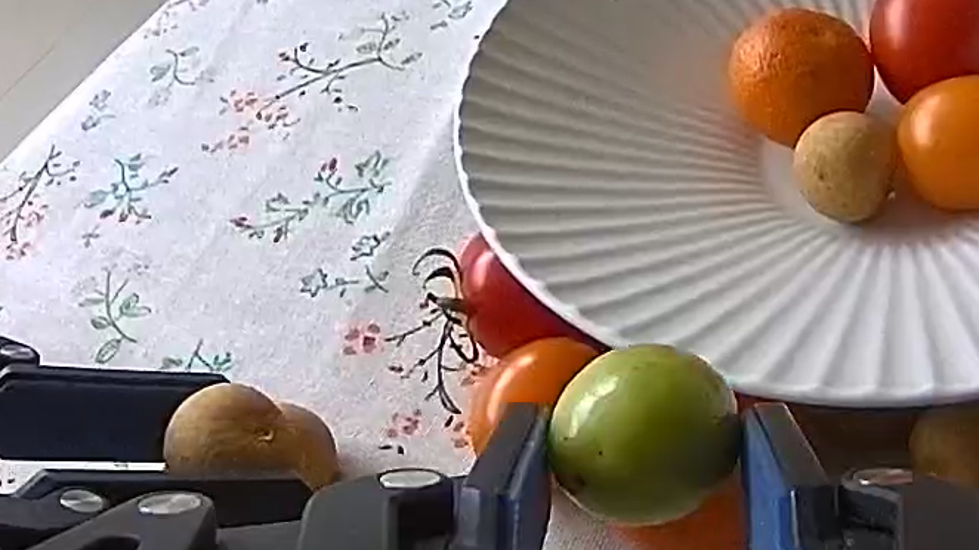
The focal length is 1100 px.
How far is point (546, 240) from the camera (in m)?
0.236
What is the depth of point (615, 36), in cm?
30.4
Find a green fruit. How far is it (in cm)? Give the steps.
Pixel: (648, 436)
Endpoints: (644, 346), (644, 524)
Apparent size = 524 - 346 = 178 px
True size ≈ 2.2 cm
Distance from the camera = focal length · true size / apparent size = 1100 · 2.2 / 178 = 13.6 cm
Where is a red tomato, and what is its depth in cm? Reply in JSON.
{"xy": [935, 22], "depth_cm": 26.6}
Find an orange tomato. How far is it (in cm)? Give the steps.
Pixel: (976, 136)
Endpoints: (975, 76), (975, 209)
Apparent size = 209 - 76 = 133 px
True size ≈ 3.1 cm
Distance from the camera = focal length · true size / apparent size = 1100 · 3.1 / 133 = 25.6 cm
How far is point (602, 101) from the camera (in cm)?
28.8
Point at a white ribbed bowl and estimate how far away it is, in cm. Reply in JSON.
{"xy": [607, 163], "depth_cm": 27.0}
